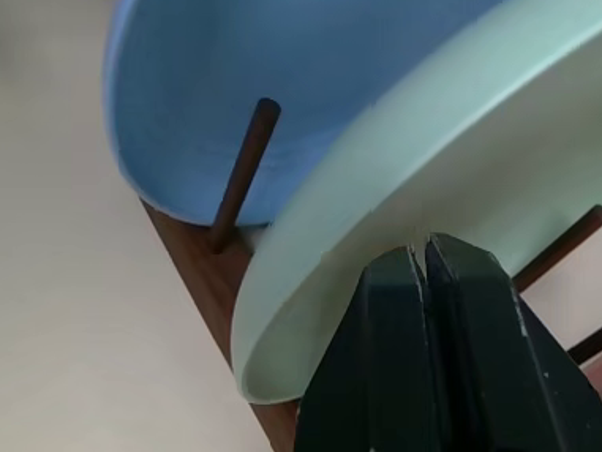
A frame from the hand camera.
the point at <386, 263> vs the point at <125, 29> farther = The point at <125, 29>
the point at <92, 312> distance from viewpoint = 24 centimeters
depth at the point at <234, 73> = 21 centimeters
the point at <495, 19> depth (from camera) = 9 centimeters
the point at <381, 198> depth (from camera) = 9 centimeters
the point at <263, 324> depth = 11 centimeters
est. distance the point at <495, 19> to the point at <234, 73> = 13 centimeters
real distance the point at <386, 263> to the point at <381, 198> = 1 centimeter
